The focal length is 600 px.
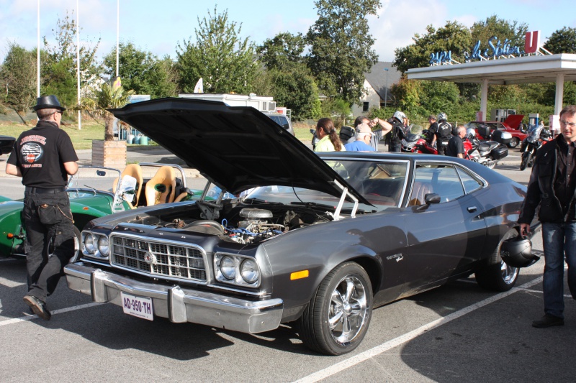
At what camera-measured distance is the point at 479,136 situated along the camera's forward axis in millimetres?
29172

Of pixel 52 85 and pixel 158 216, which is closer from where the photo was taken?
pixel 158 216

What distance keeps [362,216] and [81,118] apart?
140 ft

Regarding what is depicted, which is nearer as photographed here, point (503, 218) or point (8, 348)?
point (8, 348)

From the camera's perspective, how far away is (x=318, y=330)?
4086 millimetres

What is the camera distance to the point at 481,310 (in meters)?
5.50

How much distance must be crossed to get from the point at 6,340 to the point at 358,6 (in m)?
72.7

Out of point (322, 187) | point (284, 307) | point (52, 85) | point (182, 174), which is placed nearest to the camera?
point (284, 307)

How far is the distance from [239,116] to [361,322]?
178cm

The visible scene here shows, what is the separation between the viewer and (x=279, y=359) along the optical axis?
14.0ft

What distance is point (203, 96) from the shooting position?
70.5 ft

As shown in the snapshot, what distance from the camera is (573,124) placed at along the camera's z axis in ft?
15.8

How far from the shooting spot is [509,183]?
6.34 meters

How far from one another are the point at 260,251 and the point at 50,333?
215cm

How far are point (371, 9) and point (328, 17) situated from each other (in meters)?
5.57

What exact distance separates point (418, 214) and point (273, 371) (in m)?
1.88

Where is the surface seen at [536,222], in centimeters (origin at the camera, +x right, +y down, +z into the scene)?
(274, 34, 657)

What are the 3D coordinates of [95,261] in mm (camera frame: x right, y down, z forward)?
(-1516, 550, 4691)

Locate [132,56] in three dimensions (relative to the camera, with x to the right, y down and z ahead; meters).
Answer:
(-10.59, -9.24, 40.69)

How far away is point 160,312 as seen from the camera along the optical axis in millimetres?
3965

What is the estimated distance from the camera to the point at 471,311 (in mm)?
5469

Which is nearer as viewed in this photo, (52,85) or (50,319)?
(50,319)

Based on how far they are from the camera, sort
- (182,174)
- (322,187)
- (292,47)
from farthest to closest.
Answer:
1. (292,47)
2. (182,174)
3. (322,187)
